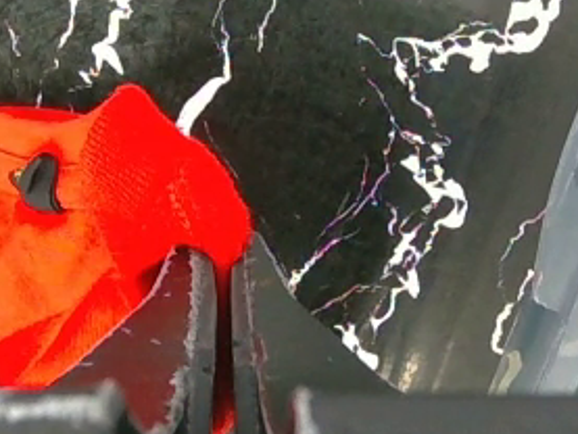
<question>Now find how far the spot at <199, 26> is from the spot at <376, 339>.
A. 0.085 m B. 0.130 m</question>
<answer>B</answer>
<question>Could you estimate how far the spot at <249, 399> is from the camera?
A. 0.166 m B. 0.081 m C. 0.020 m D. 0.040 m</question>
<answer>B</answer>
<question>Compute the depth of the spot at <376, 339> in camera coordinates.
A. 0.684 m B. 0.203 m C. 0.304 m D. 0.456 m</question>
<answer>C</answer>
<question>Please tell me the depth of the spot at <470, 382> as seen from the camera.
A. 0.166 m B. 0.309 m C. 0.576 m D. 1.072 m</question>
<answer>B</answer>
<question>Determine whether the spot at <528, 376> is located at a distance greater than 0.2 m from the camera.
A. Yes B. No</question>
<answer>A</answer>
<question>Depth estimate for the spot at <115, 345>, please.
A. 0.093 m B. 0.055 m</question>
<answer>A</answer>
